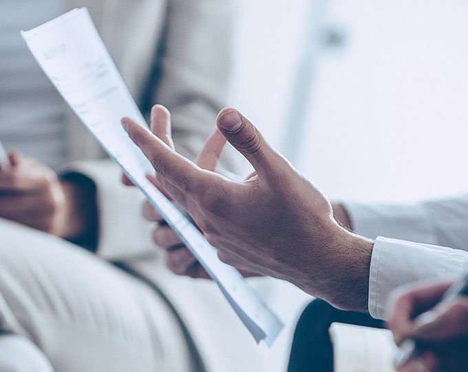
Estimate depth: the white paper document at column 104, row 116.
Answer:
approximately 65cm
What's your best estimate of how long the white paper document at column 104, row 116 is?
Answer:
approximately 28cm
